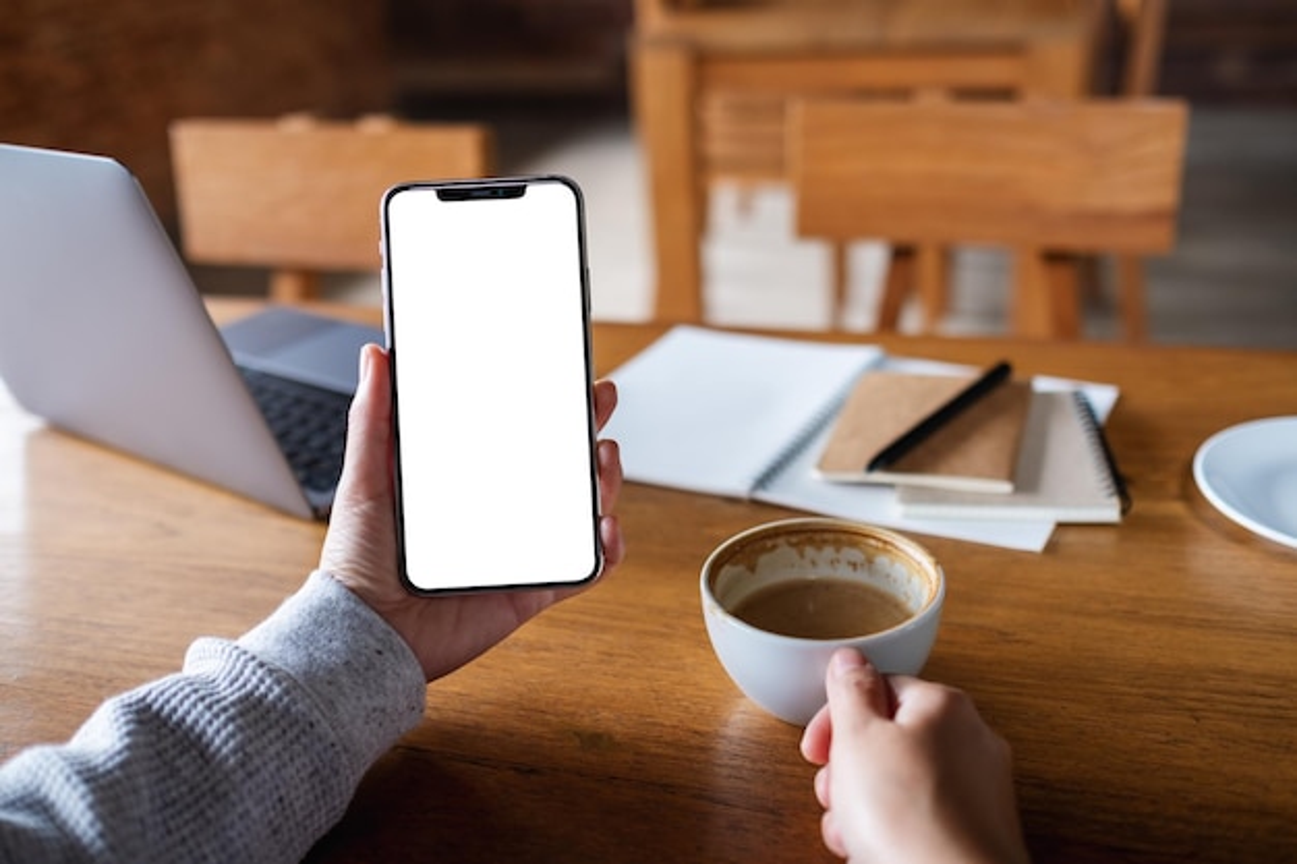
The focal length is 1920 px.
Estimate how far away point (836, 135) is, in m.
1.405
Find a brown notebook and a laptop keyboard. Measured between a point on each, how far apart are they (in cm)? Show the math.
Brown notebook: at (943, 450), depth ≈ 100.6 cm
Laptop keyboard: at (303, 425), depth ≈ 108.6 cm
Difference across the image ≈ 35.0 cm
Depth difference = 108.6 − 100.6 = 8.0 cm
Total distance = √(difference across the image² + depth difference²) = √(35.0² + 8.0²) = 35.9 cm
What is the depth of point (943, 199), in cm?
140.3
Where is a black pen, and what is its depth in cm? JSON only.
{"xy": [941, 417], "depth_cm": 102.6}
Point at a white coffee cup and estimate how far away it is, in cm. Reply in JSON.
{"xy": [806, 562], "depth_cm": 86.8}
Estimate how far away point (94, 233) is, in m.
0.932
